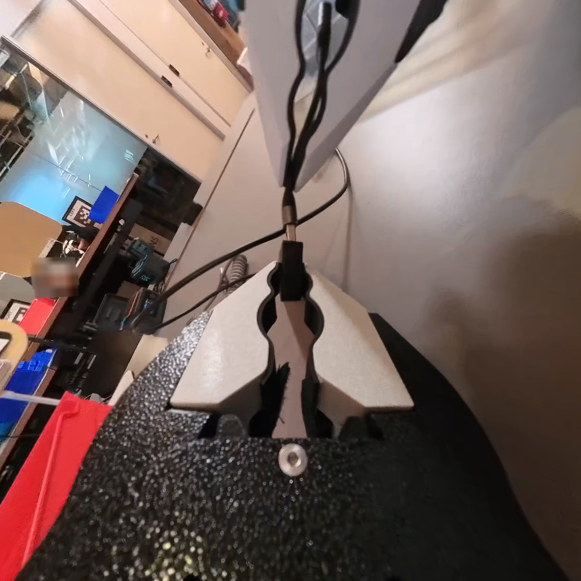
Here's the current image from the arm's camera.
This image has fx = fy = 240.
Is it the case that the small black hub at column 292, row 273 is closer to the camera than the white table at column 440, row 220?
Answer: yes
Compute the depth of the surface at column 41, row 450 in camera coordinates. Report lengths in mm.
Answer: 211 mm
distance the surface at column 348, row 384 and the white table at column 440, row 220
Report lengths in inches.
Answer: 5.2 in
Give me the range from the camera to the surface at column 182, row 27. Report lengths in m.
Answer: 3.747 m
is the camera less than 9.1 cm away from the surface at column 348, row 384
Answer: yes
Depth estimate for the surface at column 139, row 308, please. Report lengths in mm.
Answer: 428 mm
